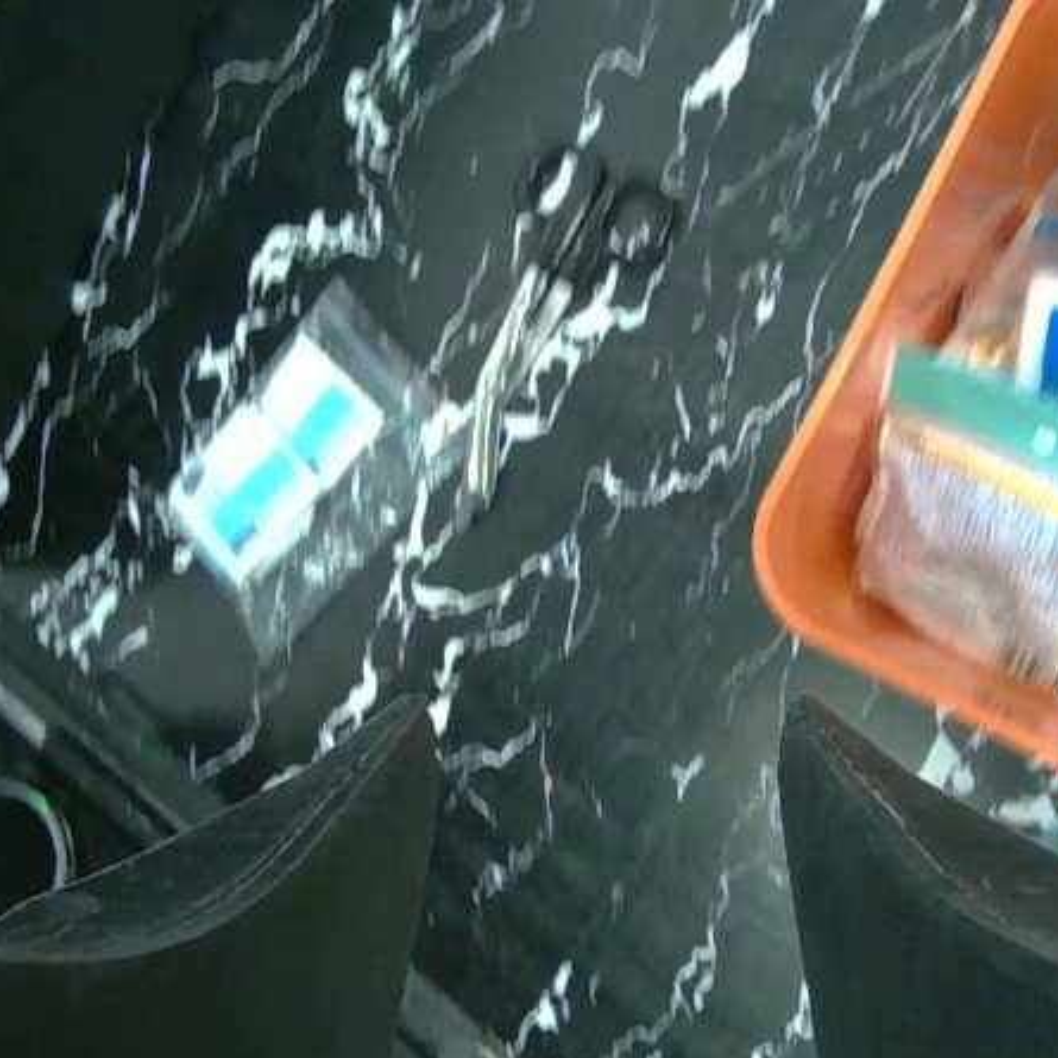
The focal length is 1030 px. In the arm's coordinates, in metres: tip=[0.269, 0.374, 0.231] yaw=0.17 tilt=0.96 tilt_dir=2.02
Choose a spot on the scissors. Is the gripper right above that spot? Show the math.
Scissors: at (605, 219)
Where the gripper would land: (834, 656)
Gap right in the picture ≈ -0.079 m
Gap up in the picture ≈ 0.156 m
Picture right, in the arm's axes = (cos(yaw), sin(yaw)) = (cos(0.17), sin(0.17)) = (0.986, 0.169)
Picture up, in the arm's axes = (-sin(yaw), cos(yaw)) = (-0.169, 0.986)
Move = gap right * picture right + gap up * picture up = -0.079 * (0.986, 0.169) + 0.156 * (-0.169, 0.986) = (-0.104, 0.140) m
New position = tip + move = (0.269, 0.374) + (-0.104, 0.140) = (0.165, 0.514) m
Length of the move = sqrt((-0.104)^2 + 0.140^2) = 0.174 m
Lined up (within 0.02 m)? 0.174 >= 0.02, so no
